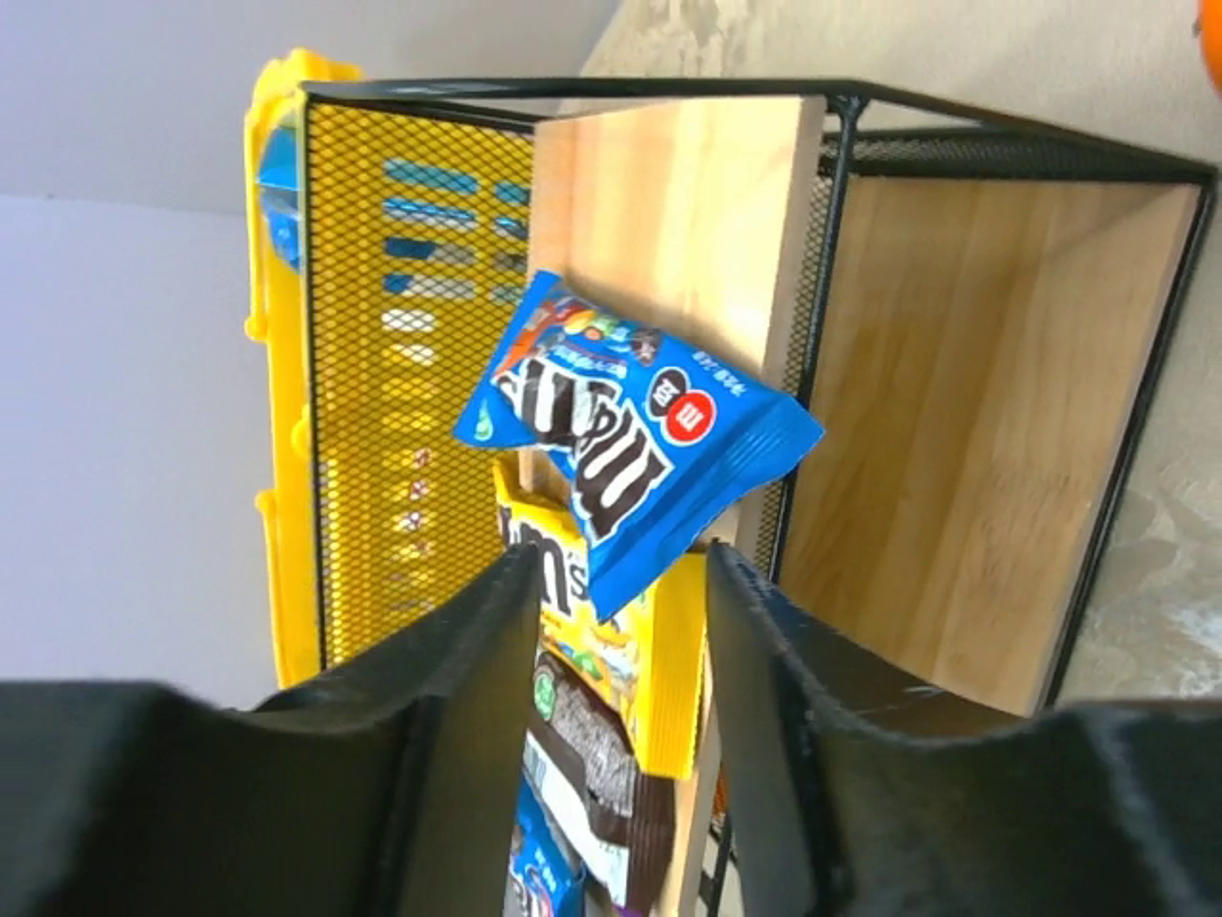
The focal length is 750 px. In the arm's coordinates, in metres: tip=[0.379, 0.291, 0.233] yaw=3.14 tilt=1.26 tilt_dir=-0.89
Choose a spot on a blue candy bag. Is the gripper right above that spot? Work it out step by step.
Blue candy bag: pixel (659, 434)
Where the gripper would land: (1189, 511)
Error right in the picture ≈ -0.024 m
Error up in the picture ≈ 0.025 m
Picture right, in the arm's axes = (cos(yaw), sin(yaw)) = (cos(3.14), sin(3.14)) = (-1.000, 0.002)
Picture up, in the arm's axes = (-sin(yaw), cos(yaw)) = (-0.002, -1.000)
Move = error right × picture right + error up × picture up = -0.024 × (-1.000, 0.002) + 0.025 × (-0.002, -1.000) = (0.024, -0.025) m
Target = tip + move = (0.379, 0.291) + (0.024, -0.025) = (0.403, 0.266) m
Distance to move = √(0.024² + (-0.025)²) = 0.035 m
Lined up (within 0.02 m)? 0.035 ≥ 0.02, so no
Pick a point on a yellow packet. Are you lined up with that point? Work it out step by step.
Yellow packet: pixel (638, 660)
Where the gripper would land: (1189, 511)
Error right in the picture ≈ -0.056 m
Error up in the picture ≈ -0.039 m
Picture right, in the arm's axes = (cos(yaw), sin(yaw)) = (cos(3.14), sin(3.14)) = (-1.000, 0.002)
Picture up, in the arm's axes = (-sin(yaw), cos(yaw)) = (-0.002, -1.000)
Move = error right × picture right + error up × picture up = -0.056 × (-1.000, 0.002) + (-0.039) × (-0.002, -1.000) = (0.056, 0.039) m
Target = tip + move = (0.379, 0.291) + (0.056, 0.039) = (0.435, 0.330) m
Distance to move = √(0.056² + 0.039²) = 0.068 m
Lined up (within 0.02 m)? 0.068 ≥ 0.02, so no
